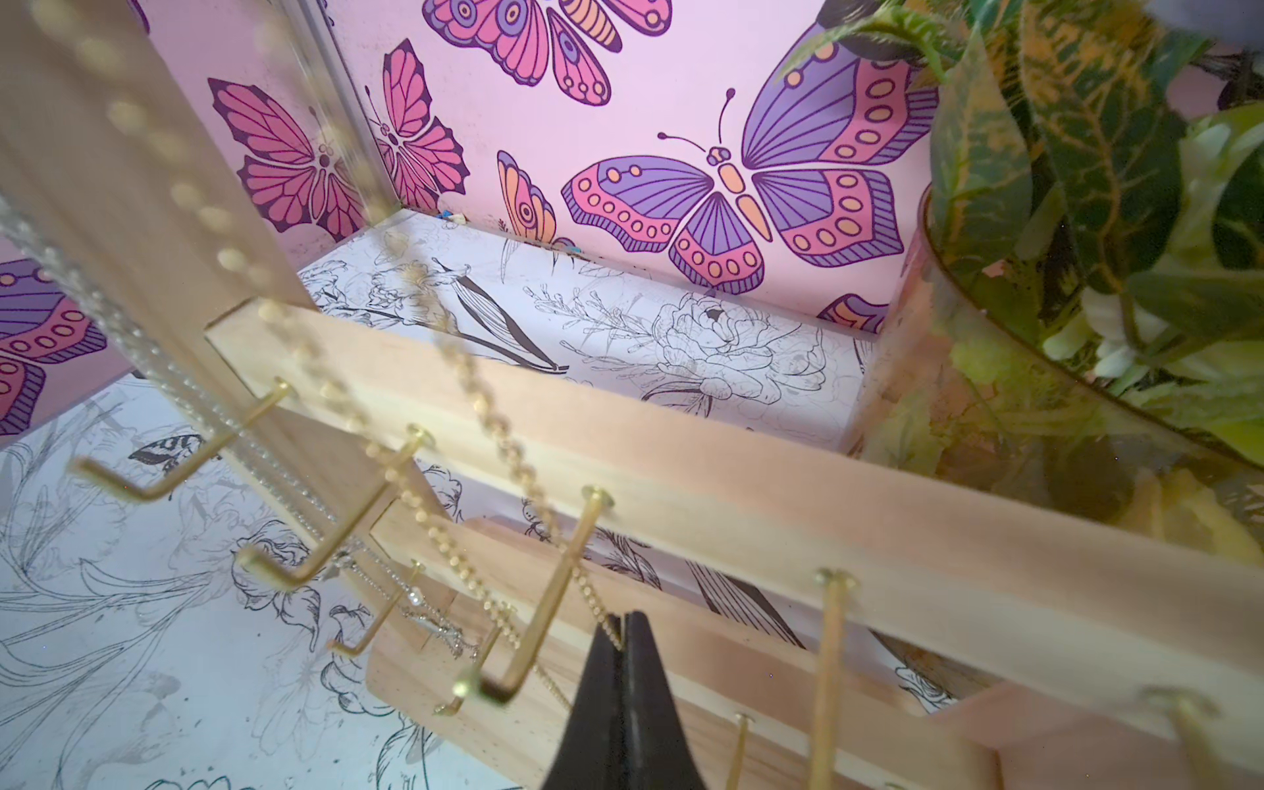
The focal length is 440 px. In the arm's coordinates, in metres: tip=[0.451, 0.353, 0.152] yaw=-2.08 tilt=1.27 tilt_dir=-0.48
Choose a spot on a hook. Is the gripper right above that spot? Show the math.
Hook: at (494, 689)
Where the gripper would land: (623, 641)
Error right in the picture ≈ -0.014 m
Error up in the picture ≈ -0.017 m
Picture right, in the arm's axes = (cos(yaw), sin(yaw)) = (cos(-2.08), sin(-2.08)) = (-0.487, -0.873)
Picture up, in the arm's axes = (-sin(yaw), cos(yaw)) = (0.873, -0.487)
Move = error right × picture right + error up × picture up = -0.014 × (-0.487, -0.873) + (-0.017) × (0.873, -0.487) = (-0.008, 0.021) m
Goal = tip + move = (0.451, 0.353) + (-0.008, 0.021) = (0.443, 0.374) m
Length of the move = √((-0.008)² + 0.021²) = 0.022 m
Lined up (within 0.02 m)? 0.022 ≥ 0.02, so no
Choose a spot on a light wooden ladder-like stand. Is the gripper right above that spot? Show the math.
Light wooden ladder-like stand: at (1108, 618)
Where the gripper would land: (623, 641)
Error right in the picture ≈ 0.060 m
Error up in the picture ≈ -0.013 m (measured parallel to the ground, though from here the point appears above the landing spot)
Picture right, in the arm's axes = (cos(yaw), sin(yaw)) = (cos(-2.08), sin(-2.08)) = (-0.487, -0.873)
Picture up, in the arm's axes = (-sin(yaw), cos(yaw)) = (0.873, -0.487)
Move = error right × picture right + error up × picture up = 0.060 × (-0.487, -0.873) + (-0.013) × (0.873, -0.487) = (-0.041, -0.046) m
Goal = tip + move = (0.451, 0.353) + (-0.041, -0.046) = (0.410, 0.307) m
Length of the move = √((-0.041)² + (-0.046)²) = 0.062 m
Lined up (within 0.02 m)? 0.062 ≥ 0.02, so no
